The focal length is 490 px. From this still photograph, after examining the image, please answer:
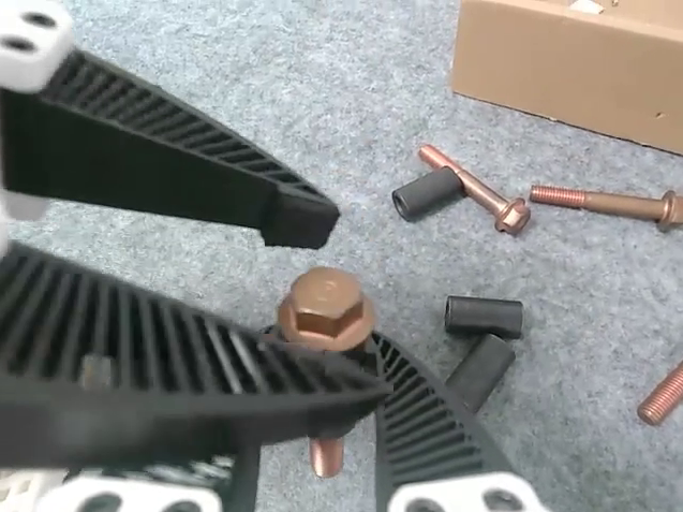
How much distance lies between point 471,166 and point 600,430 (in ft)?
0.48

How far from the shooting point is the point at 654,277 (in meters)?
0.24

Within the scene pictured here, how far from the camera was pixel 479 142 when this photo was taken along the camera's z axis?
0.28 meters

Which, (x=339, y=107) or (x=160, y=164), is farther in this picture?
(x=339, y=107)

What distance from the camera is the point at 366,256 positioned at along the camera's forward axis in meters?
0.26

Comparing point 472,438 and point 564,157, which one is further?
point 564,157

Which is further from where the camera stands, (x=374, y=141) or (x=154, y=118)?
(x=374, y=141)

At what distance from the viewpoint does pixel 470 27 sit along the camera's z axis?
0.836 ft

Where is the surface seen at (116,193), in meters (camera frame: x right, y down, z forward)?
(-0.048, -0.013, 0.104)

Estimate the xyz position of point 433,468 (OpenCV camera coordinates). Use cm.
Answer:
(1.5, 3.6, 8.3)

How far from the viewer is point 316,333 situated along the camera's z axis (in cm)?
10.6

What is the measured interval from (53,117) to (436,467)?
0.302 feet

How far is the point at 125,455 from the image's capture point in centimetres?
7.0

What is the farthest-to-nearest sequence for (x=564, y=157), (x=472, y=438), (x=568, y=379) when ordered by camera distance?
1. (x=564, y=157)
2. (x=568, y=379)
3. (x=472, y=438)

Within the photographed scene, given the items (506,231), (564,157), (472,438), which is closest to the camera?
(472,438)

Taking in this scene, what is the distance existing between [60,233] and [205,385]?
0.24 meters

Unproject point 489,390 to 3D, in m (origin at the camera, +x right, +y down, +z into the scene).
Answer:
(0.063, 0.057, 0.209)

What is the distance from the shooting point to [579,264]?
0.799 feet

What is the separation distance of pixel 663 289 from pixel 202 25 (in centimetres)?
33.3

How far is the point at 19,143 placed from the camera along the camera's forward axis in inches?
3.65

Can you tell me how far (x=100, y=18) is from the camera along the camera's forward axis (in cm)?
36.3

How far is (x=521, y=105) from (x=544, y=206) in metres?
0.06

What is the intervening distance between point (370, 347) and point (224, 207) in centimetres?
4.8
